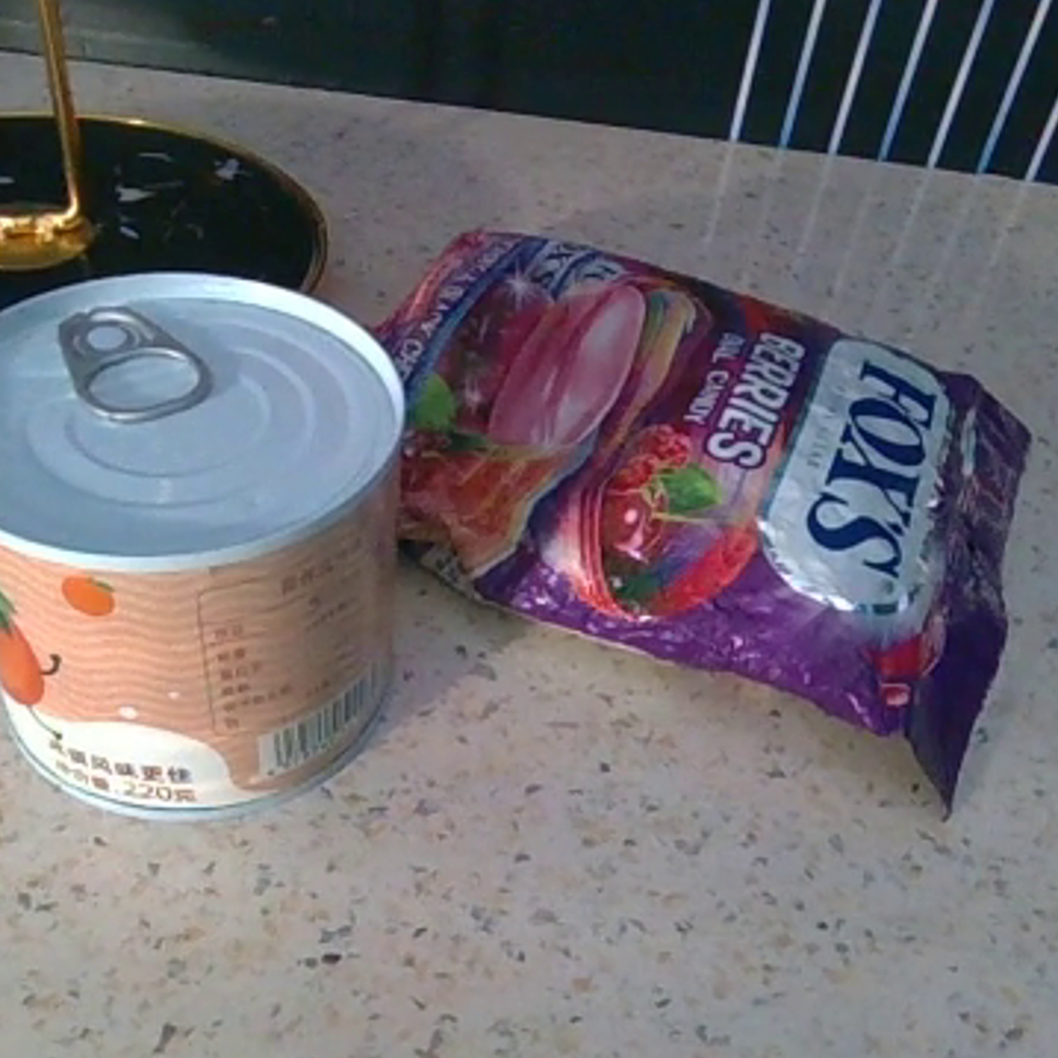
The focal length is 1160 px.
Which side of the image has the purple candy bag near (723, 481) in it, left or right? Right.
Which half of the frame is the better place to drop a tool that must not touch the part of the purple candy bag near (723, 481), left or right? Left.
